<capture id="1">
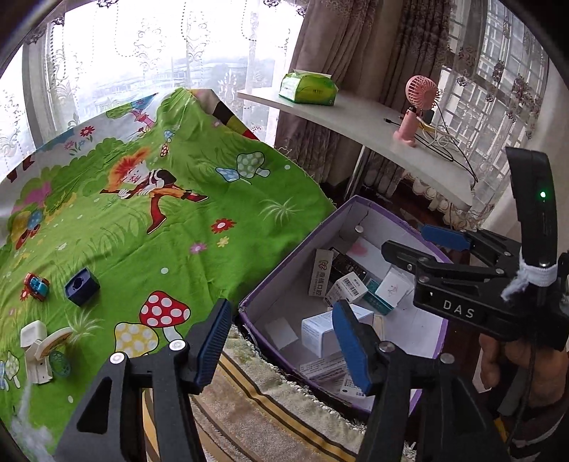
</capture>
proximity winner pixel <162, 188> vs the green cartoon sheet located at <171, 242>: The green cartoon sheet located at <171, 242>
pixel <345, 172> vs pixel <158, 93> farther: Pixel <345, 172>
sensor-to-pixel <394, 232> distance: 380 millimetres
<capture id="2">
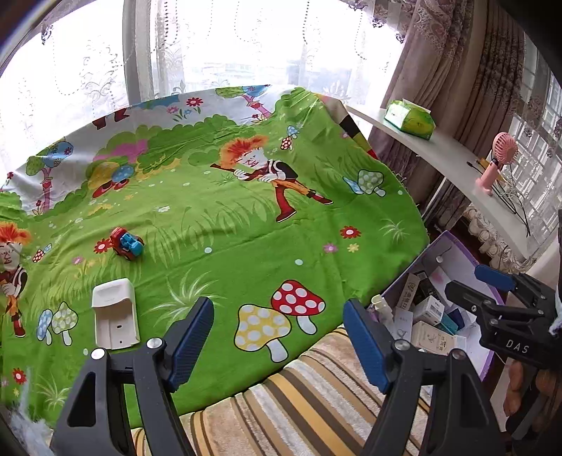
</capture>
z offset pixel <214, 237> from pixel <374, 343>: 226 millimetres
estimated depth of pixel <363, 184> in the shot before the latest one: 1670 millimetres
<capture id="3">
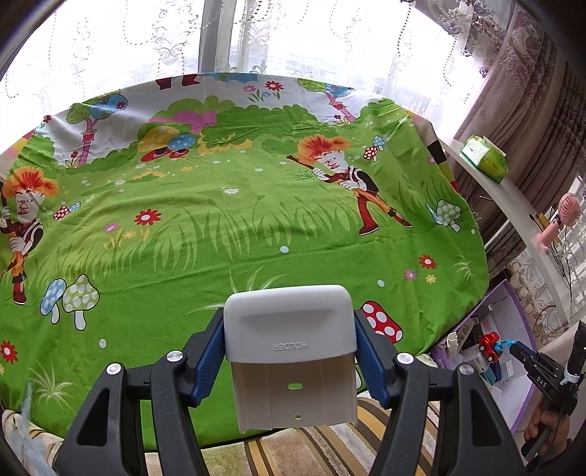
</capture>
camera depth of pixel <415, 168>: 372 millimetres
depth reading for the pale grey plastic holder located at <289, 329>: 96 millimetres
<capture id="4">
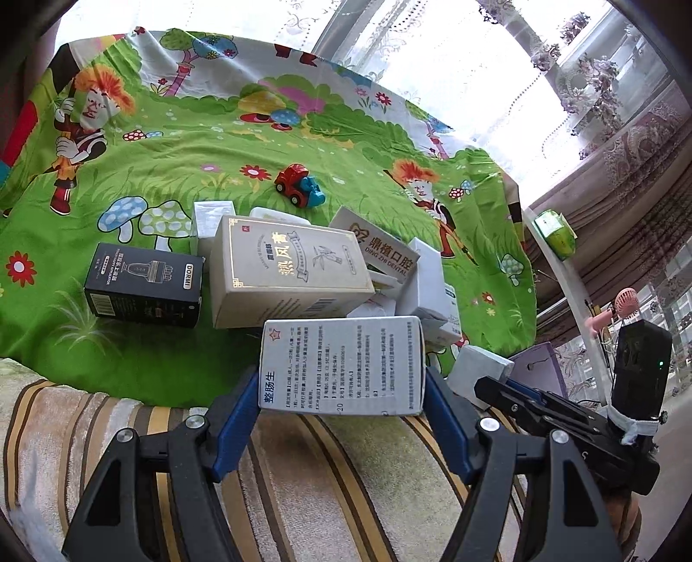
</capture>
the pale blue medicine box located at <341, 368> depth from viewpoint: 100 millimetres
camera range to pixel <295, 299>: 147 millimetres
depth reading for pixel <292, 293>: 139 millimetres
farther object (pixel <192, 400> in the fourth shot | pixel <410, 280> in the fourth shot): Pixel <410, 280> in the fourth shot
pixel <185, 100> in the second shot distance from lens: 448 millimetres
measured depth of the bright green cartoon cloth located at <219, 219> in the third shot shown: 273 millimetres
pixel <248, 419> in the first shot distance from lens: 111 millimetres
